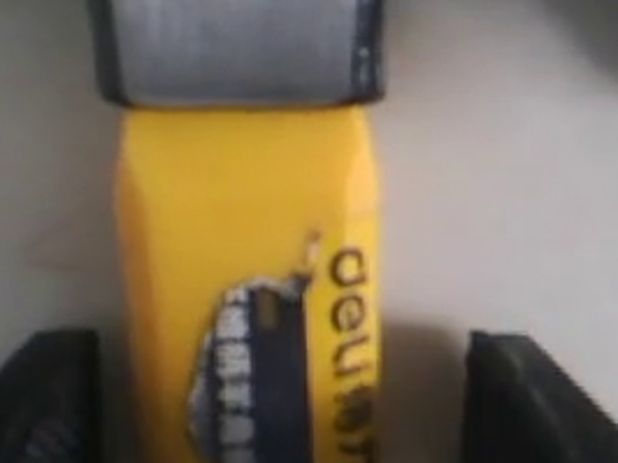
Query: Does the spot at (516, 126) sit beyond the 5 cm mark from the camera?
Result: yes
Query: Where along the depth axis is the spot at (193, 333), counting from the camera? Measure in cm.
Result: 10.5 cm
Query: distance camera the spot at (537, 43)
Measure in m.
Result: 0.122 m
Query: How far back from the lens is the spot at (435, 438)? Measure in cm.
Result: 13.2 cm
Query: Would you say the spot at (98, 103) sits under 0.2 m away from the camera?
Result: yes
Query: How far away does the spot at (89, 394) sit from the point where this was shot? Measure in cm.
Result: 11.2 cm
